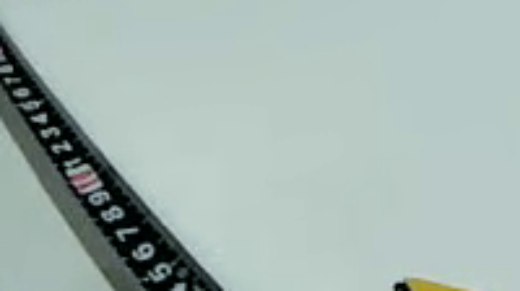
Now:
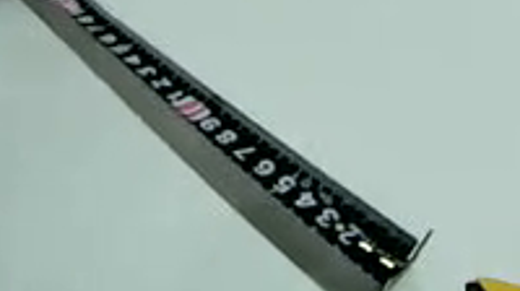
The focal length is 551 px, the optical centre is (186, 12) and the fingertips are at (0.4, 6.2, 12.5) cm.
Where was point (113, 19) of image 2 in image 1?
[30, 70]
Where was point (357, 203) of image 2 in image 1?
out of view
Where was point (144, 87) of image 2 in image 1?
[43, 151]
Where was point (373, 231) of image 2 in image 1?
out of view
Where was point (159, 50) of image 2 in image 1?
[67, 109]
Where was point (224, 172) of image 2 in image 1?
[105, 252]
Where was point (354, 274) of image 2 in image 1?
out of view
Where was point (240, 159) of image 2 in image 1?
[120, 241]
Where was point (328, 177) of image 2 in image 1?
[203, 270]
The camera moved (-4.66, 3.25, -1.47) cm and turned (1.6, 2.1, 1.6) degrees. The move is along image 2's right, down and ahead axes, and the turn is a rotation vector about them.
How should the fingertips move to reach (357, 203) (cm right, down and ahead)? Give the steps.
Same point in image 1: out of view, so can't triangulate
Estimated depth ~ 17.2 cm
Right of the camera ~ 5.8 cm
Down from the camera ~ 6.5 cm
Offset = (right, down, depth) - fingertips = (5.8, 6.5, 17.2) - (0.4, 6.2, 12.5) = (5.4, 0.3, 4.7) cm
Is that point where the fingertips would close? no
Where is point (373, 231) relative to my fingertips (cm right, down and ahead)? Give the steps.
Same point in image 1: out of view, so can't triangulate
Estimated depth ~ 16.2 cm
Right of the camera ~ 6.1 cm
Down from the camera ~ 7.2 cm
Offset = (right, down, depth) - fingertips = (6.1, 7.2, 16.2) - (0.4, 6.2, 12.5) = (5.7, 1.0, 3.7) cm
Is that point where the fingertips would close? no
